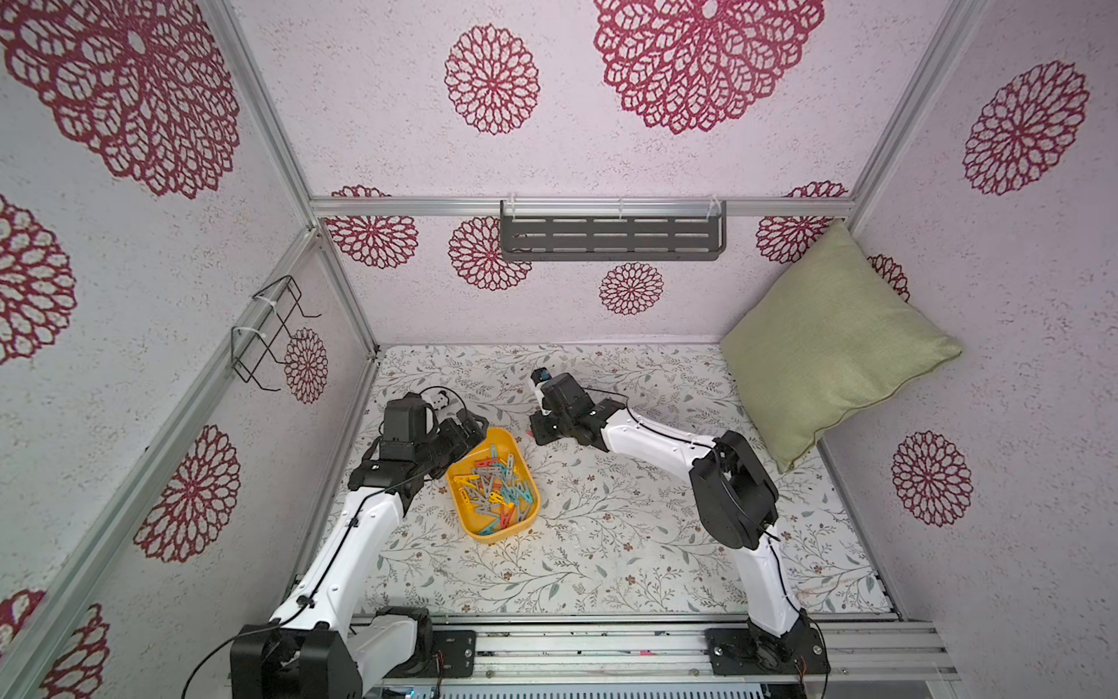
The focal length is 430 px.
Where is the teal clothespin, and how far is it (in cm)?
(510, 489), 94.0 cm
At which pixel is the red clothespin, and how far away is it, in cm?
(507, 514), 91.3 cm
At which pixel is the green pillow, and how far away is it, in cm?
(829, 338), 87.5 cm
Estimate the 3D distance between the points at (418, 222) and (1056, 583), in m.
1.258
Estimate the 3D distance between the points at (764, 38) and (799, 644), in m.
0.993
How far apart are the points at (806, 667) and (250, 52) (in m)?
1.421
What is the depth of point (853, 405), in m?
0.856
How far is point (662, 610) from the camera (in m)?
0.807
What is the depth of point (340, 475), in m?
1.002
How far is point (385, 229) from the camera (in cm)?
100.4
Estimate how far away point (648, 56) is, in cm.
75.8
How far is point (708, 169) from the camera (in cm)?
91.3
